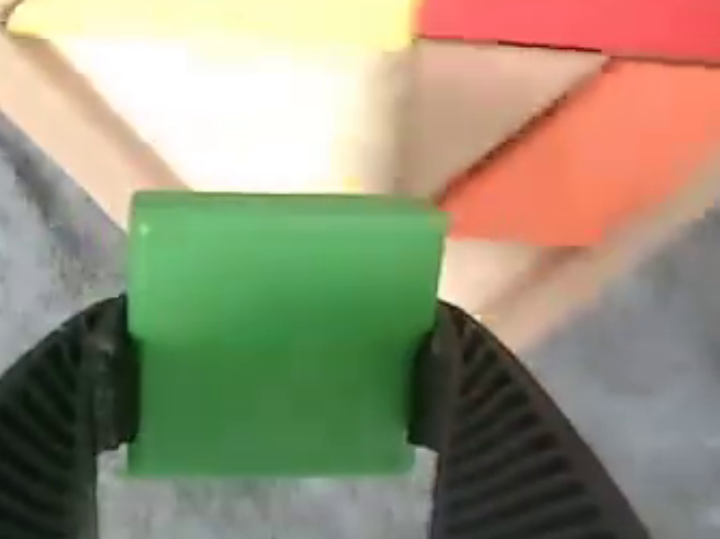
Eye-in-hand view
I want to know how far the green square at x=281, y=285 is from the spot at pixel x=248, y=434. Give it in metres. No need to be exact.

about 0.02 metres

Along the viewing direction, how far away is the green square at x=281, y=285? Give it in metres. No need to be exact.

about 0.11 metres

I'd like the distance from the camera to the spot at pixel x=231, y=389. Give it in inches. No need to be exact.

about 5 inches

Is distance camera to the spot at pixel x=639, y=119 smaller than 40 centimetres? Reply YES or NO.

YES

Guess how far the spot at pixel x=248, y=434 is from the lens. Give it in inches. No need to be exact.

about 5 inches

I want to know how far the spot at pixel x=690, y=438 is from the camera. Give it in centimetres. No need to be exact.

about 22 centimetres

